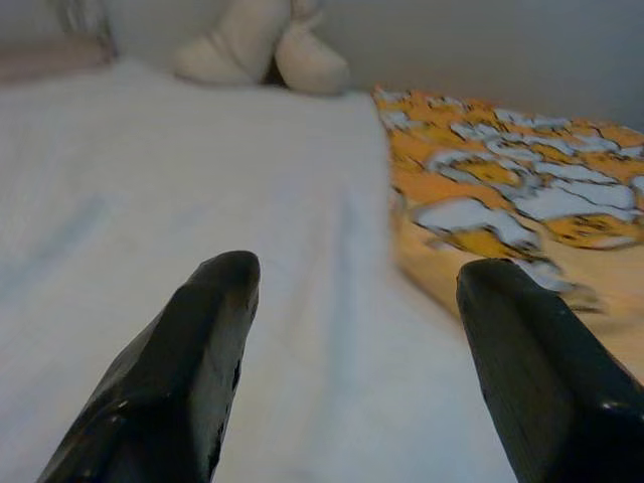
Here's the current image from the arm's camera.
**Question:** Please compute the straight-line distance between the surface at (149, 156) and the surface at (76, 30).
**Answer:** Around 77.7 centimetres

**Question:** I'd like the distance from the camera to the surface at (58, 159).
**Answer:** Around 53.7 centimetres

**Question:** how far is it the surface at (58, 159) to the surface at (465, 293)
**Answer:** Around 59.3 centimetres

